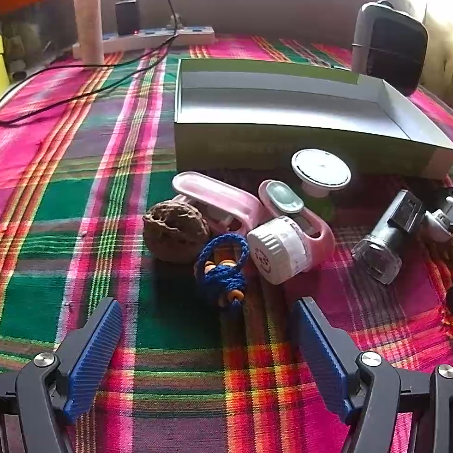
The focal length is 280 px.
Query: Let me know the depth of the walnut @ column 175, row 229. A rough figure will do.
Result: 12 centimetres.
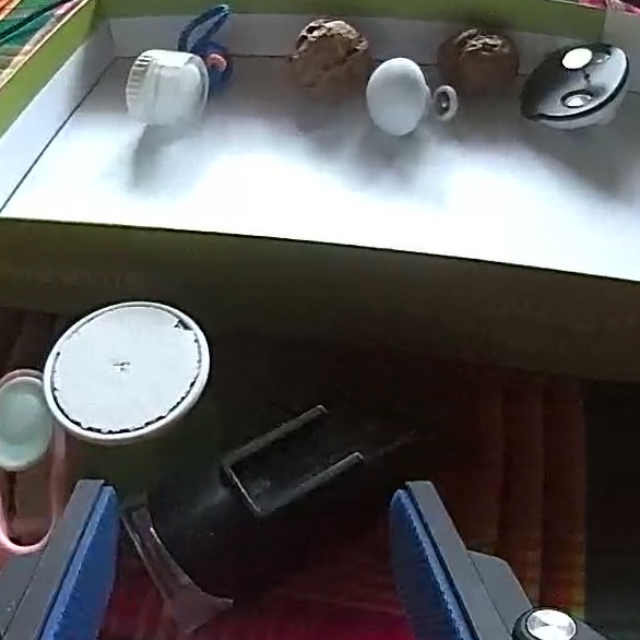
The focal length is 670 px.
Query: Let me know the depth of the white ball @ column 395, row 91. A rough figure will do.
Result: 20 centimetres.
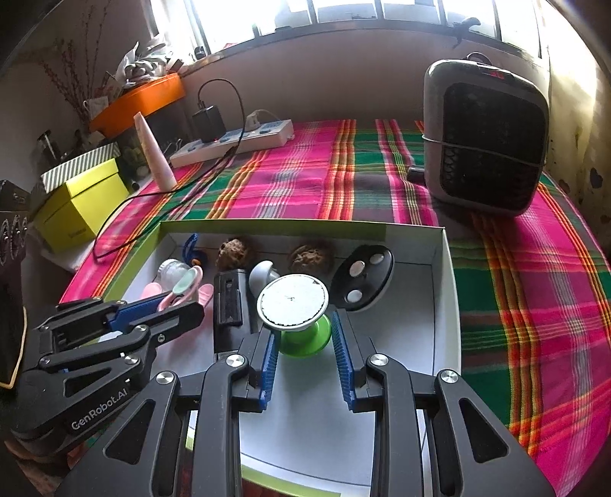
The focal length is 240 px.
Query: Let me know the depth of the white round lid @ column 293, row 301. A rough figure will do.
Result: 11 centimetres.
